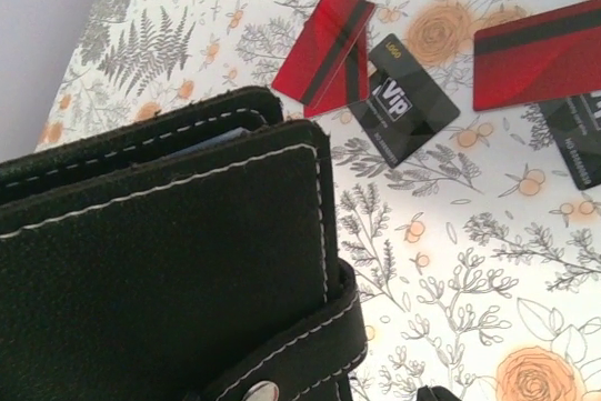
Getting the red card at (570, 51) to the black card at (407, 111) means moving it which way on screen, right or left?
Left.
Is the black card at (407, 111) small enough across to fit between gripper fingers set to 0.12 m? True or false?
True.
